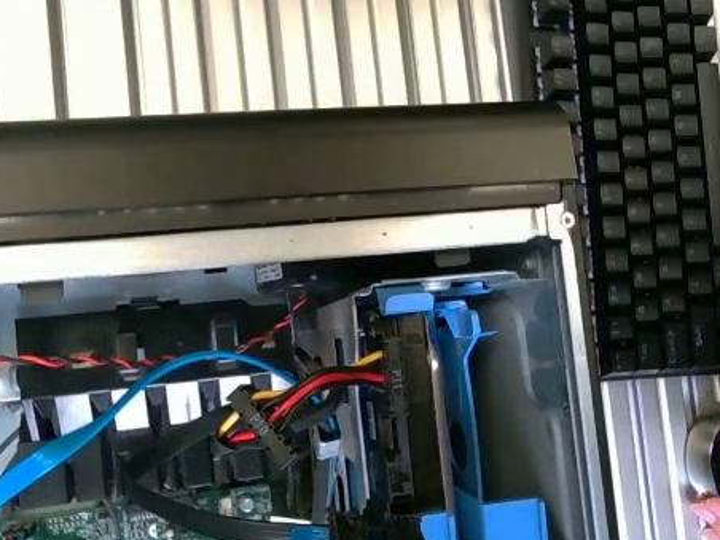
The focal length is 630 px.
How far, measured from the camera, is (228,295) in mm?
236

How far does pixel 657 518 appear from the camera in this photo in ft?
1.29

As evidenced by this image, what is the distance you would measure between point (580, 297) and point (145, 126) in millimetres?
144

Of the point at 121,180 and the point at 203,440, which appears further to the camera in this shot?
the point at 203,440

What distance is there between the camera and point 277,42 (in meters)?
0.37

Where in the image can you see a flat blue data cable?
[54,453]

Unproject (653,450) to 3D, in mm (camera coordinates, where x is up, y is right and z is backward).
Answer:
(-113, 184, -396)

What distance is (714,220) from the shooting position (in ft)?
1.26

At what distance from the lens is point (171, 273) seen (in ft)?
0.59

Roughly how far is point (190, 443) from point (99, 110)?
0.674ft

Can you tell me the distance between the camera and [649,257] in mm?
374

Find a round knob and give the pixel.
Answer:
[708,462]

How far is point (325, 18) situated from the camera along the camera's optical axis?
37.8 centimetres

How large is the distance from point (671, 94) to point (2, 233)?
0.38m

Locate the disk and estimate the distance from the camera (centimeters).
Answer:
[410,391], 20.3 centimeters

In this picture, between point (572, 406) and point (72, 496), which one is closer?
point (572, 406)

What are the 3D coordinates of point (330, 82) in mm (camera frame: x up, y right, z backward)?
(111, -18, -375)

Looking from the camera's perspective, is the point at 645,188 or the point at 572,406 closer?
the point at 572,406

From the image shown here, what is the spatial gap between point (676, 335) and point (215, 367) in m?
0.27

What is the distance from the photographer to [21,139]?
0.17 meters

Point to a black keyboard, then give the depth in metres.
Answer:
(642, 133), 0.387 metres
